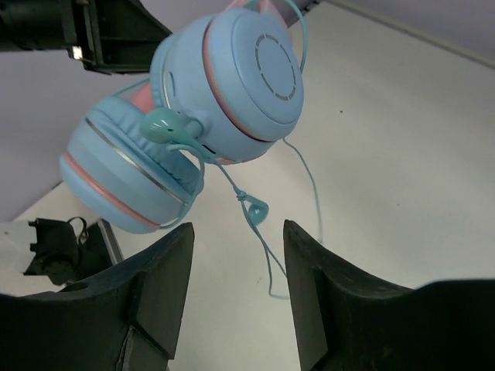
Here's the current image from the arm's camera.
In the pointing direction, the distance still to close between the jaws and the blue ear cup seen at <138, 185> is 1.8 centimeters.
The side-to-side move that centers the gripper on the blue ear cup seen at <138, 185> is 5.0 centimeters to the left.
